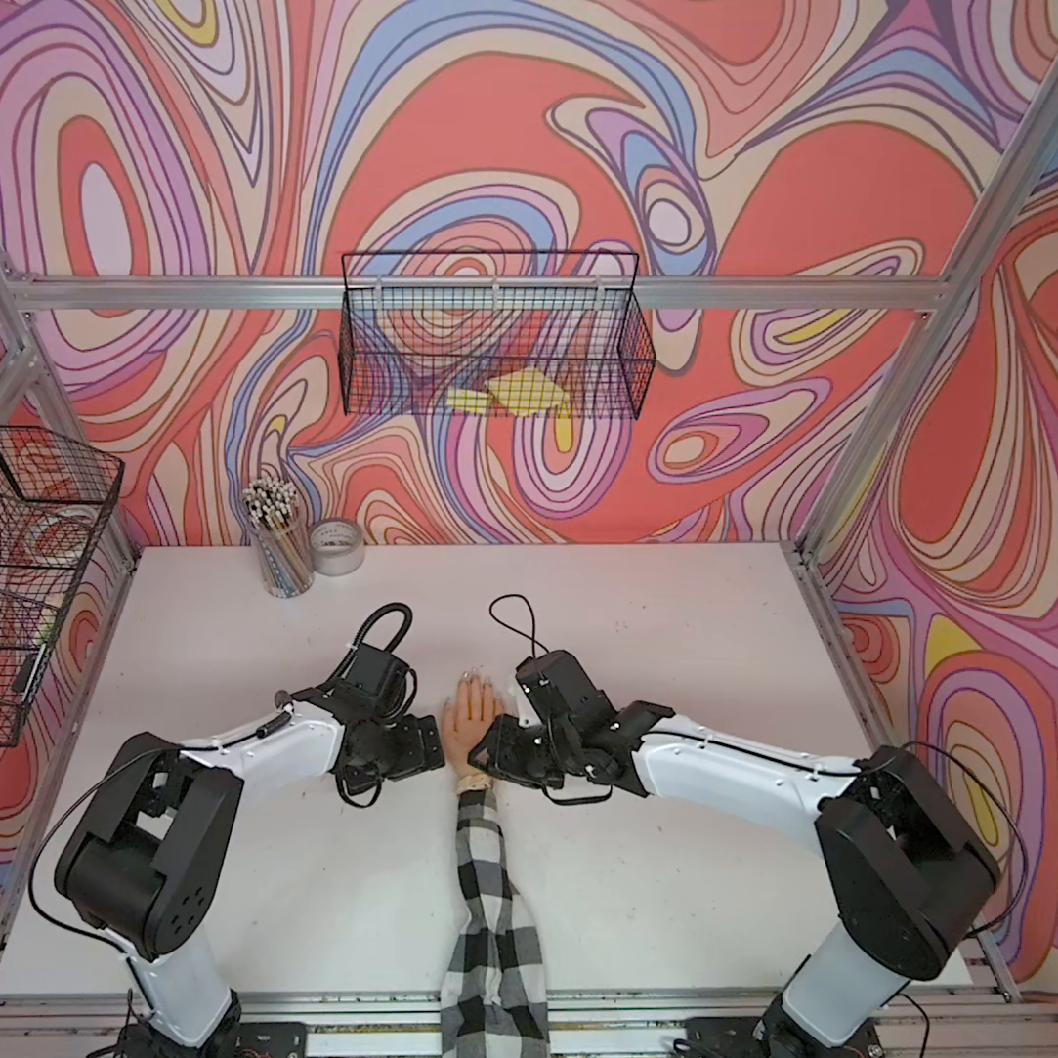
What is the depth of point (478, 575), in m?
1.208
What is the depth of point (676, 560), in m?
1.238
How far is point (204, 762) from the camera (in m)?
0.517
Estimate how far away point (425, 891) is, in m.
0.861
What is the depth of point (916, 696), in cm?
100.9
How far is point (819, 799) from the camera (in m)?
0.496
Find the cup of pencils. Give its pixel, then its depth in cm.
(283, 546), 108.5 cm
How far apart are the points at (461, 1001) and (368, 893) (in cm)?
17.1
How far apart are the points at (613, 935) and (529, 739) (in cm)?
26.6
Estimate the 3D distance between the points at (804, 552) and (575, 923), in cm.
80.1
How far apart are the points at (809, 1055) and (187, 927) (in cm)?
57.0
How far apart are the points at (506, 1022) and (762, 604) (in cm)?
76.5
